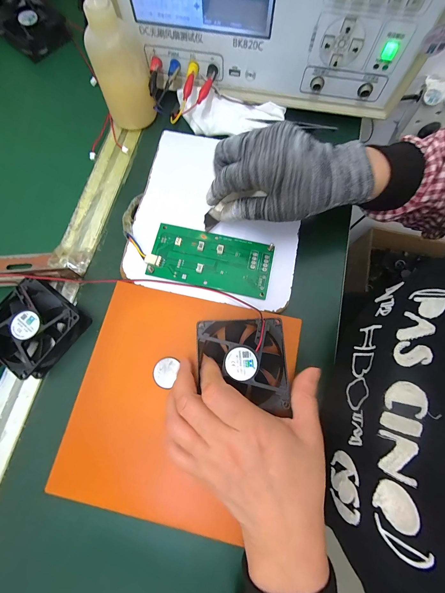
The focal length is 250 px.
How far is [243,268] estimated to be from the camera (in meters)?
0.281

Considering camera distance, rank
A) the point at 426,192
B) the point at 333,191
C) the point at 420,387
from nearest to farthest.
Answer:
1. the point at 420,387
2. the point at 333,191
3. the point at 426,192

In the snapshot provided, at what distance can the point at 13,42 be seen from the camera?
388 mm

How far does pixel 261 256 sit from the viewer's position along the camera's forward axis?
285 millimetres

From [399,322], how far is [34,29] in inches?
25.19

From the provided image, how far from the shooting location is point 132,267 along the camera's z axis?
282 mm

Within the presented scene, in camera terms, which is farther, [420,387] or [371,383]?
[371,383]

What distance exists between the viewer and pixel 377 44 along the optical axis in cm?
26.9

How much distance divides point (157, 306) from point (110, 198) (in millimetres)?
165

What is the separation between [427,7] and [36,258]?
0.479 metres

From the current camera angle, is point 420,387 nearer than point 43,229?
Yes

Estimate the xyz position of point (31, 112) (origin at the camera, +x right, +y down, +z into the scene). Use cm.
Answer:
(-34.3, -33.1, 45.2)

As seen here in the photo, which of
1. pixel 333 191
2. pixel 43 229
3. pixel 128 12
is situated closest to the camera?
pixel 333 191

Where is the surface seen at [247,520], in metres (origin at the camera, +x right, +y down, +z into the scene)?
(0.017, 0.156, 0.176)

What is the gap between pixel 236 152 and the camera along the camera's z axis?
22.8 centimetres

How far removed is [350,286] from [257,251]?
0.625 meters

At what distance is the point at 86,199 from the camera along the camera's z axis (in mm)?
325

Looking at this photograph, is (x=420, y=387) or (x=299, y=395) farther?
(x=299, y=395)

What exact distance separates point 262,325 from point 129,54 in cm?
33.6

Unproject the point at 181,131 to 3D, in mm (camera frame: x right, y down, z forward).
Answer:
(-53, -216, 329)

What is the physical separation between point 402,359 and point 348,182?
6.07 inches

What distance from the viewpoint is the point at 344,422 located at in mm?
211

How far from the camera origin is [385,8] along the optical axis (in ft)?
0.794
